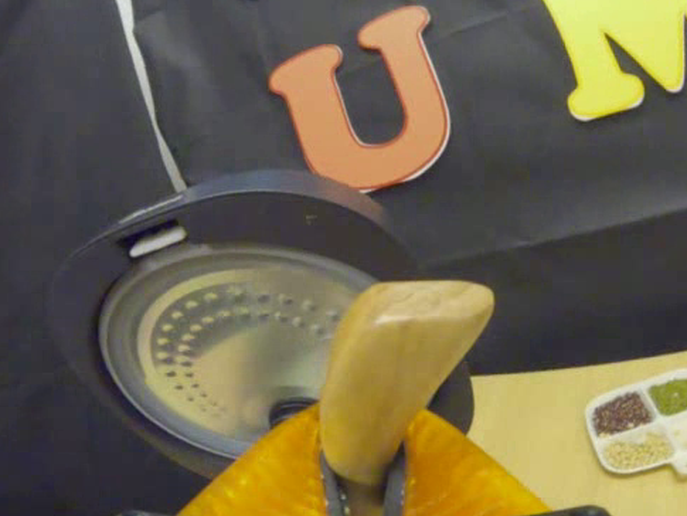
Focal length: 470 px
depth reading for the surface at (553, 230) ... 60.3 centimeters
nearer item, the surface at (116, 187) vs the surface at (129, 465) ... the surface at (116, 187)
the surface at (589, 442) to the surface at (85, 163) straight line ... 92.8 centimeters
the surface at (238, 20) distance from lens ... 71.4 centimeters
real distance the surface at (238, 20) to the surface at (116, 187) ... 41.8 centimeters
